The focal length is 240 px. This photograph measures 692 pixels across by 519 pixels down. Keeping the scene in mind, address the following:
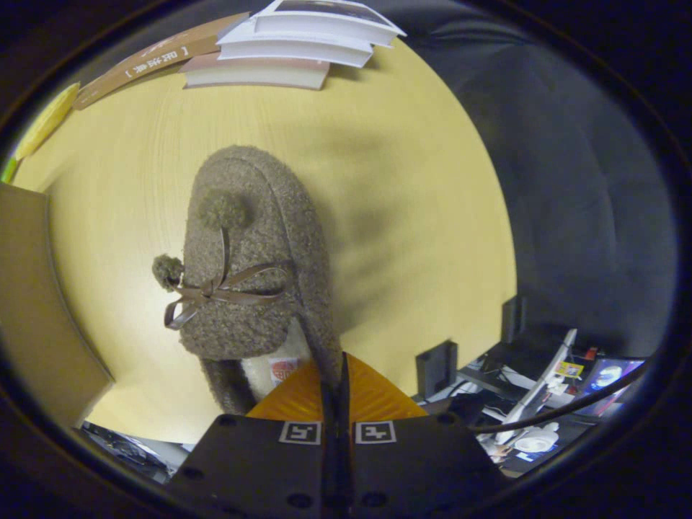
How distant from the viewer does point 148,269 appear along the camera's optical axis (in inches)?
6.03

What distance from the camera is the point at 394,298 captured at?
0.232m

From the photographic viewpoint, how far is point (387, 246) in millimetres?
226

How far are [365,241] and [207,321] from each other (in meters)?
0.155

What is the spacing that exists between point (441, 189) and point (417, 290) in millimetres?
135

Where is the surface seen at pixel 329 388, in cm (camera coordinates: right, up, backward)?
(-0.7, -7.0, -9.7)

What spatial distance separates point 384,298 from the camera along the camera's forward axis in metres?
0.228

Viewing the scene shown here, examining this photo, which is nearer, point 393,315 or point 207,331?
point 207,331

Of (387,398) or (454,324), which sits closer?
(387,398)

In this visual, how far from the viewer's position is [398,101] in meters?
0.230

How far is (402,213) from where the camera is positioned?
23.1cm

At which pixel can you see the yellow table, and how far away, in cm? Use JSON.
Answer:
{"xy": [419, 216], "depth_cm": 23.7}

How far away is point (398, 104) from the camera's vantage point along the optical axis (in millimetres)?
229

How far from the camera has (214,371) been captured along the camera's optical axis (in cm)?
11.4

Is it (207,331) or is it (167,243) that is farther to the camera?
(167,243)

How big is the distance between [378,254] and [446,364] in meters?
0.183

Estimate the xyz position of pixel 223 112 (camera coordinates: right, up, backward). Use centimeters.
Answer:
(-12.1, 17.3, -16.8)

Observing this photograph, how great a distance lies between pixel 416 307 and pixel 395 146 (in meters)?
0.202
